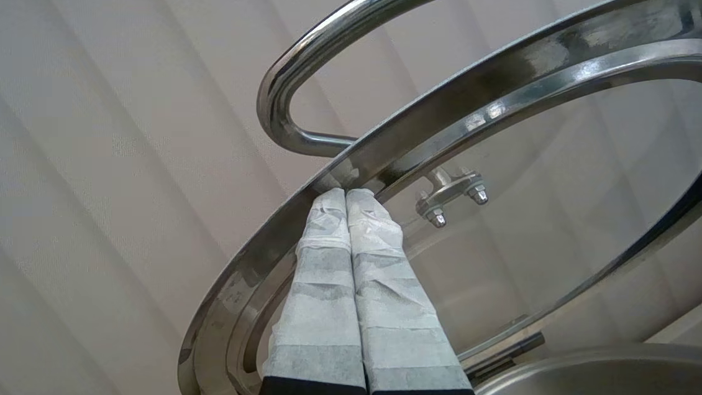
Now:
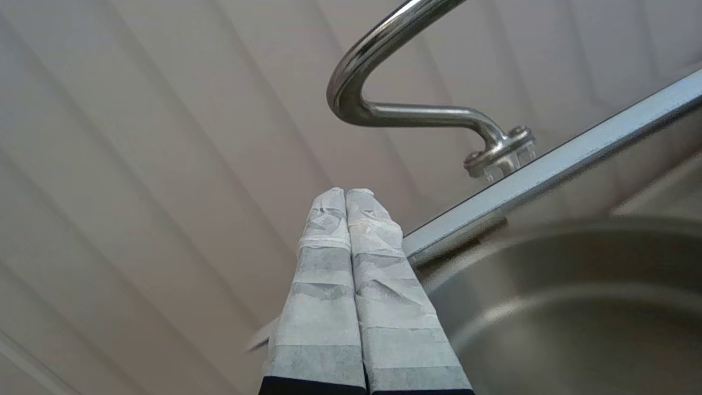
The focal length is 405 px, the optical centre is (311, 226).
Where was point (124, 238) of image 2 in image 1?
[110, 332]
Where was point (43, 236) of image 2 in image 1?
[23, 327]
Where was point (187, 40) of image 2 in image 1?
[191, 131]
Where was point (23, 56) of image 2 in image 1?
[26, 144]
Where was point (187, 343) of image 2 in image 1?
out of view
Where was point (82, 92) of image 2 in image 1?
[80, 179]
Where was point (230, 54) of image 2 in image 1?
[235, 145]
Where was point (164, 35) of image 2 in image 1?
[169, 126]
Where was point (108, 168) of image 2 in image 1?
[99, 257]
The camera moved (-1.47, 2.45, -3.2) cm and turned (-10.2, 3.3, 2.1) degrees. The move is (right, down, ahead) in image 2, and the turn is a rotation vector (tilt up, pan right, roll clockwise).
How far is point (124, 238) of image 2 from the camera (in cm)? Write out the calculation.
Same point in image 1: (110, 332)
Lens distortion: small
Without the rotation = (110, 332) rotated by (10.2, -3.3, -2.1) degrees = (90, 267)
Shift in x = 90 - 124 = -34 px
Pixels from centre = 90 - 311 = -221 px
Depth = (focal length * move right - pixels from centre * move ahead) / shift = (405 * (-1.47) - (-221) * (-3.2)) / (-34) = (-595.35 - 707.2) / (-34) = -1302.55 / (-34) = 38.3 cm
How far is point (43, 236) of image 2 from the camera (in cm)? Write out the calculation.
Same point in image 1: (23, 327)
Lens distortion: small
Without the rotation = (23, 327) rotated by (10.2, -3.3, -2.1) degrees = (-1, 267)
Shift in x = -1 - 43 = -44 px
Pixels from centre = -1 - 311 = -312 px
Depth = (focal length * move right - pixels from centre * move ahead) / shift = (405 * (-1.47) - (-312) * (-3.2)) / (-44) = (-595.35 - 998.4) / (-44) = -1593.75 / (-44) = 36.2 cm
